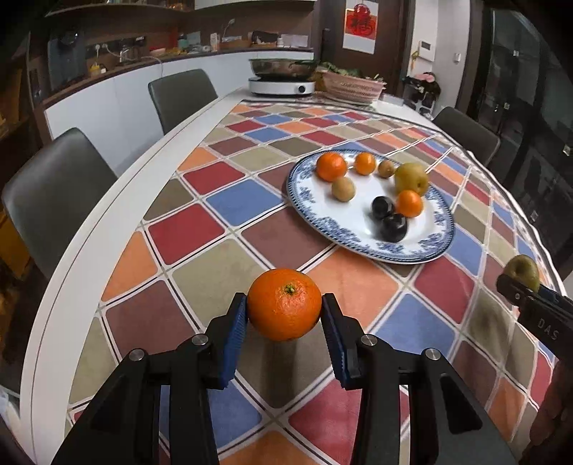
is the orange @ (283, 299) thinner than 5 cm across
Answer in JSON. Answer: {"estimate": true}
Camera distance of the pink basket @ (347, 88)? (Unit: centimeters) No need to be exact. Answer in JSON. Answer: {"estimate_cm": 57}
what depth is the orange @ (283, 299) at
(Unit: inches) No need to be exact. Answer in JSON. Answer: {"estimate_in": 4}
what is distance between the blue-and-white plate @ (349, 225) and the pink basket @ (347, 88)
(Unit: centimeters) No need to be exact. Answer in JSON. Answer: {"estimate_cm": 63}
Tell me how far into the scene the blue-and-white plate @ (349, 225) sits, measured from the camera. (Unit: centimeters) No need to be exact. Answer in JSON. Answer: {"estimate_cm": 21}
